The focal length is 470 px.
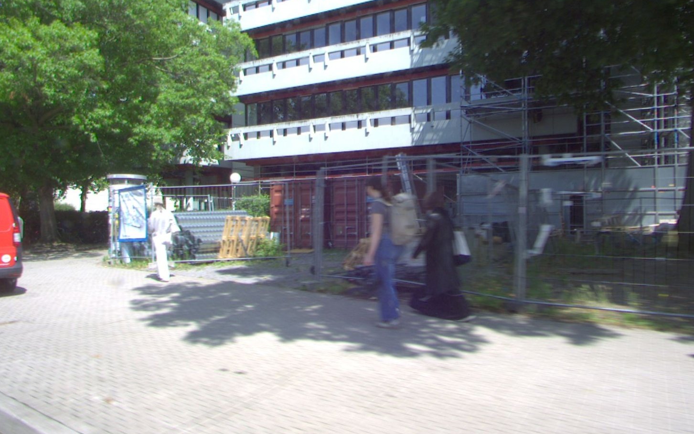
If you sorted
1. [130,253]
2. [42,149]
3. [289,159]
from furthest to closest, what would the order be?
[289,159] → [42,149] → [130,253]

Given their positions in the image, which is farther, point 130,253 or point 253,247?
point 253,247

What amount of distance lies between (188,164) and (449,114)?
21.5 metres

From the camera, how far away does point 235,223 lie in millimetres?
12988

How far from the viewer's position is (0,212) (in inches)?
318

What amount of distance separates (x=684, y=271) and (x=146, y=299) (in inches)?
407

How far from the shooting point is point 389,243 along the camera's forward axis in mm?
5280

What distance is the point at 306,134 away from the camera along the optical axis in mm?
33175

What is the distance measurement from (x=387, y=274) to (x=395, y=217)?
629mm

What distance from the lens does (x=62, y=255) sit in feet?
57.4

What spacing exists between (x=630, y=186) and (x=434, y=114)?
36.4 feet

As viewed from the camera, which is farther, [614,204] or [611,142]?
[611,142]

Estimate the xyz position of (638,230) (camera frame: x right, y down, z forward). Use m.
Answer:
(12.52, 0.54, 20.00)

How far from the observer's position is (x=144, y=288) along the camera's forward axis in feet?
28.3

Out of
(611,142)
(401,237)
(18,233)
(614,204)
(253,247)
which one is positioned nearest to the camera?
(401,237)

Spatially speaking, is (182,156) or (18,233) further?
(182,156)

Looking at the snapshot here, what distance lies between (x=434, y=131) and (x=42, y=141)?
19494 millimetres

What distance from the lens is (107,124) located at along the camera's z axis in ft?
57.4

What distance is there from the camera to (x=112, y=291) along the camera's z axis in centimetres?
845

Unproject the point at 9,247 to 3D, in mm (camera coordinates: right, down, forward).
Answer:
(-5822, 509, 8160)

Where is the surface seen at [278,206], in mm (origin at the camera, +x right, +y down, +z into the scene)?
(-2657, -400, 18260)

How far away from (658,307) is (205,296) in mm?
6786

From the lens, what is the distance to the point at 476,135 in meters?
26.5
